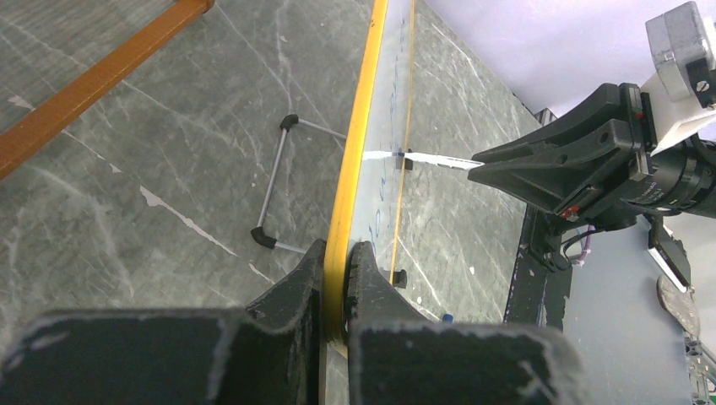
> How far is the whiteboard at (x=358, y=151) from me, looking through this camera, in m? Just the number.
0.128
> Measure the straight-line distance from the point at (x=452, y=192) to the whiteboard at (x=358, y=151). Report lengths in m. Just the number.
0.415
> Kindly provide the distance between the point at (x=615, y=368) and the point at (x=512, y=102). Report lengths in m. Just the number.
0.498
